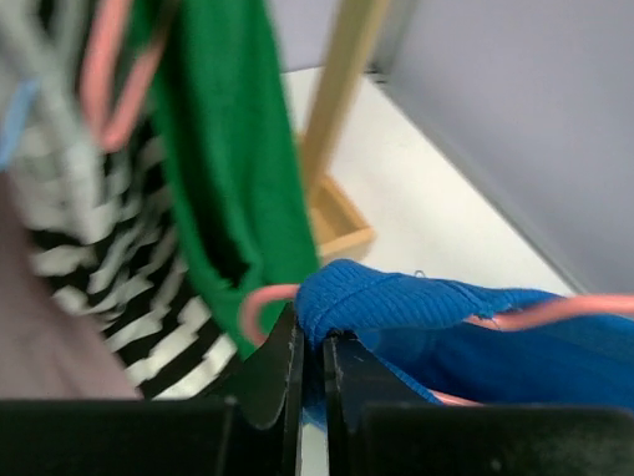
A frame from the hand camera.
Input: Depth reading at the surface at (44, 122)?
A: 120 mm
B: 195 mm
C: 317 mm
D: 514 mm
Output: B
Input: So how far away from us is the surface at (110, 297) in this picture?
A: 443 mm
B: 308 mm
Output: B
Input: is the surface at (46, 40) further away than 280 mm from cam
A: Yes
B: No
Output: B
